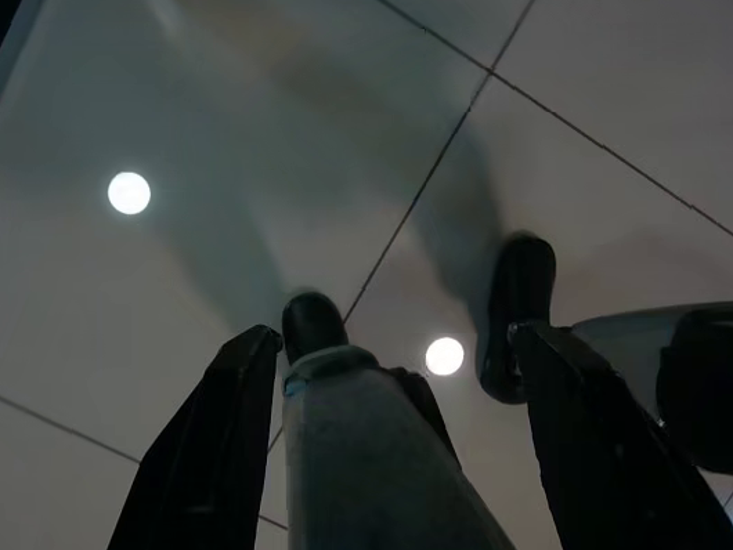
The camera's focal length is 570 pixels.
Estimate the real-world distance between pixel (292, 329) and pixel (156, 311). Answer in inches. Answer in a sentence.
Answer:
Measured in 3D, the distance from pixel (292, 329) to pixel (156, 311) is 6.1 inches.
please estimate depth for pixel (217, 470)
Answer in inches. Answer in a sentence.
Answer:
The distance from the camera to pixel (217, 470) comes out to 2.9 inches.
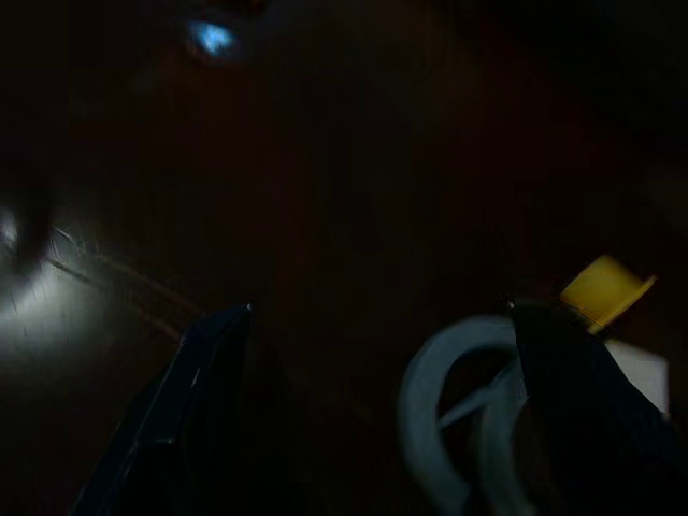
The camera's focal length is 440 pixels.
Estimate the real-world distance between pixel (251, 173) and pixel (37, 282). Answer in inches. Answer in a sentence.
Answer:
Measured in 3D, the distance from pixel (251, 173) to pixel (37, 282) is 2.8 inches.
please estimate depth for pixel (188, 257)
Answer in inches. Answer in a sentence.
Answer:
The distance from the camera to pixel (188, 257) comes out to 5.3 inches.
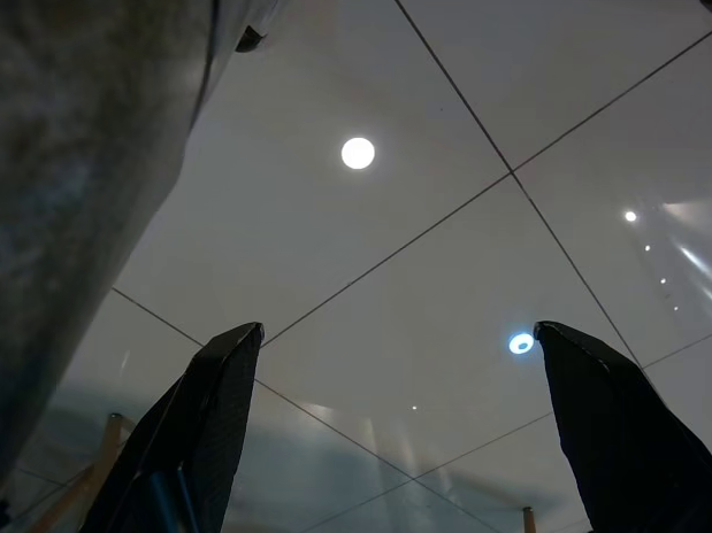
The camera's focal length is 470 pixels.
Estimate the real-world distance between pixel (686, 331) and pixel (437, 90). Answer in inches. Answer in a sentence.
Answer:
Measured in 3D, the distance from pixel (686, 331) to pixel (437, 90) is 28.7 inches.
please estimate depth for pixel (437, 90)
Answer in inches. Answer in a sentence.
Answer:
The distance from the camera to pixel (437, 90) comes out to 27.8 inches.
